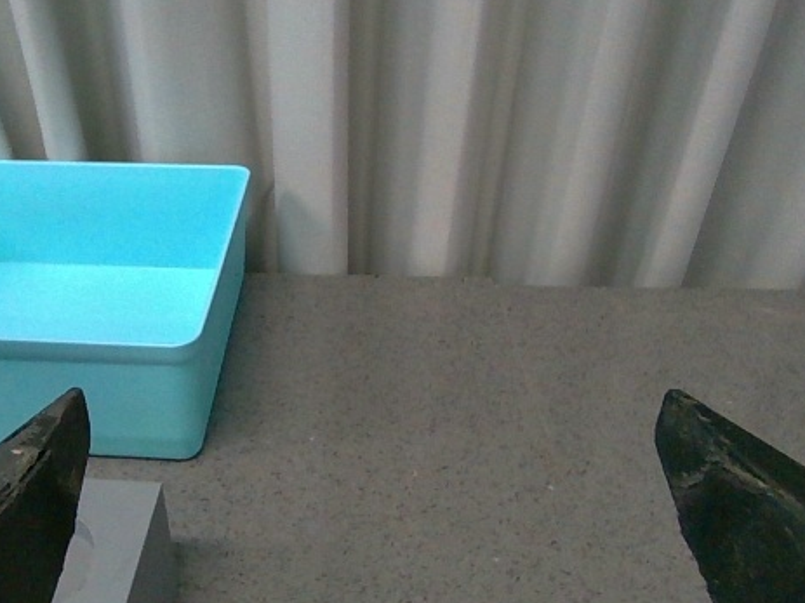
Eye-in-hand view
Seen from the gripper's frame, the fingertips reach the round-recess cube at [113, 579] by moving three inches to the left, seven inches down and four inches forward.
